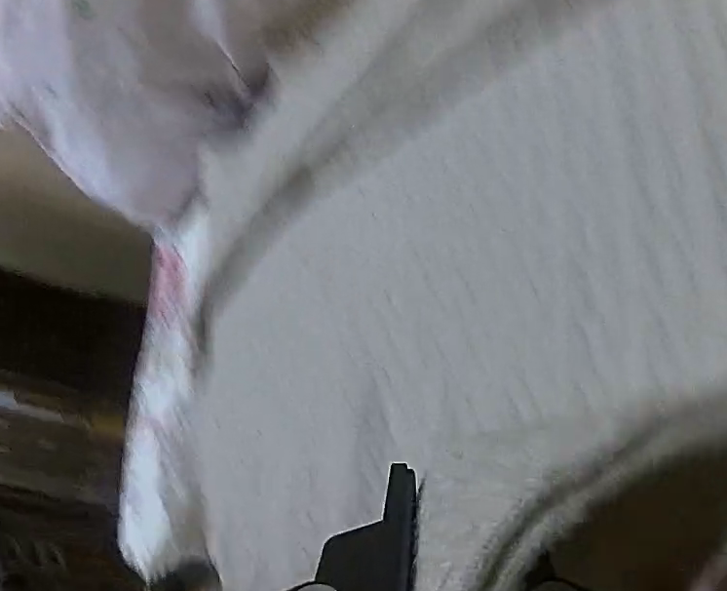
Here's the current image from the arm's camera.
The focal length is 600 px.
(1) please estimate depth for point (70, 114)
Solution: Around 60.6 centimeters.
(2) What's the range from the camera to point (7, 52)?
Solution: That's 53.9 centimeters.
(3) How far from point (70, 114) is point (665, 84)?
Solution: Around 62.4 centimeters.
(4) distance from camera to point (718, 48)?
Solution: The depth is 16.6 centimeters.
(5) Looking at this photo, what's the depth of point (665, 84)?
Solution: That's 18.4 centimeters.
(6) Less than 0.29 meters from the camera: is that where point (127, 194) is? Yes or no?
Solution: No
